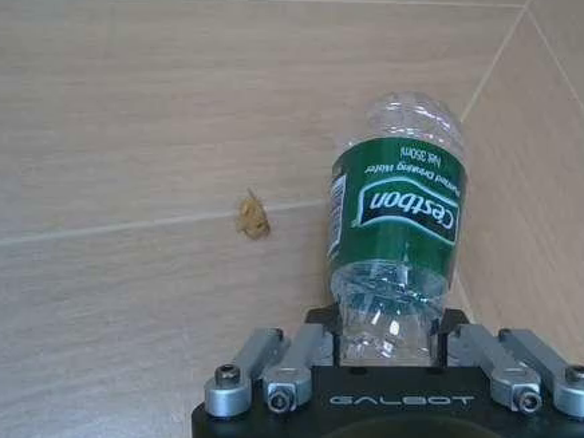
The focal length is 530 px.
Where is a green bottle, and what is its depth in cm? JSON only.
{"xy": [398, 212], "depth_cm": 18.2}
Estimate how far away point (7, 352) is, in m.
0.195
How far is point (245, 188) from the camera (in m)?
0.254
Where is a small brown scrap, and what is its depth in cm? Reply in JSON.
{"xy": [252, 214], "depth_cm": 24.5}
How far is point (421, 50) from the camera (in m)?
0.335
